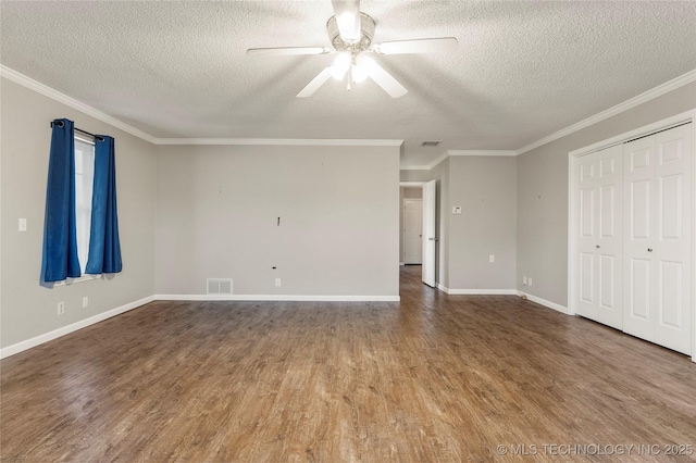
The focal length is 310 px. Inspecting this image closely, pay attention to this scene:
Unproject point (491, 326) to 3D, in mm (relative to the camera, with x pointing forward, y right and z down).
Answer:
(3744, 1716, 1142)

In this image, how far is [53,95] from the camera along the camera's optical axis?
3.20m

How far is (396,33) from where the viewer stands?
7.33ft

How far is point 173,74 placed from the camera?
2836 mm

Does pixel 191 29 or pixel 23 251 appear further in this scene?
pixel 23 251

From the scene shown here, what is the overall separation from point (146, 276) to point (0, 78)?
291 cm

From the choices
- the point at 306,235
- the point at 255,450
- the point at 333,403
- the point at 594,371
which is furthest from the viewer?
the point at 306,235

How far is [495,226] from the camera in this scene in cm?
557

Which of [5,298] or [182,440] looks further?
[5,298]

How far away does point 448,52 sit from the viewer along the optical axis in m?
2.46

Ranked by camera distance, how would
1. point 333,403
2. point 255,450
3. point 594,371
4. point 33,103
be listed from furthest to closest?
1. point 33,103
2. point 594,371
3. point 333,403
4. point 255,450

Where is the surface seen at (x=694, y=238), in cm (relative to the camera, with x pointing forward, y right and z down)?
(281, 312, 6)

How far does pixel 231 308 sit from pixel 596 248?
4946 mm

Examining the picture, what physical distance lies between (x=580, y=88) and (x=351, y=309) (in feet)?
12.1

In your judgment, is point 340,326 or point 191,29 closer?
point 191,29

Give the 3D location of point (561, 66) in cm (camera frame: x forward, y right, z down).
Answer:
(265, 181, -140)

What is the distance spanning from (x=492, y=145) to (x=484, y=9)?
139 inches

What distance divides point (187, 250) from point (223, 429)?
3.82 m

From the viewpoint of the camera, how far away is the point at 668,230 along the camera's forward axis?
9.98ft

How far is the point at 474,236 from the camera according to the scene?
5.58 meters

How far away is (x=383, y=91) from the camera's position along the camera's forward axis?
3.18 meters

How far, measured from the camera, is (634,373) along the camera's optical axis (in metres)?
2.52

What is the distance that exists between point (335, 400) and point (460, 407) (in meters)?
0.82
